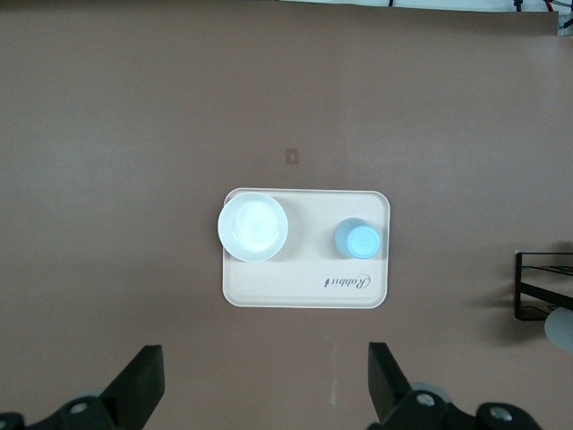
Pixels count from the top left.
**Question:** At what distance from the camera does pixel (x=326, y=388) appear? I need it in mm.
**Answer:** approx. 658 millimeters

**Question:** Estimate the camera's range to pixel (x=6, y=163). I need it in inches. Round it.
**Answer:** approx. 25 inches

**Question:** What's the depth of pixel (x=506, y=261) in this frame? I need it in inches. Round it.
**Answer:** approx. 26 inches

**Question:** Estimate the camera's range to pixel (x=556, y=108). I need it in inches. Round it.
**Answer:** approx. 25 inches

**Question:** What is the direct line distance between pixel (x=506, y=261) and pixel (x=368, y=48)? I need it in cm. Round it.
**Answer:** approx. 48 centimeters

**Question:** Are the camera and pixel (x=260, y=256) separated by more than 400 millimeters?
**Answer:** yes

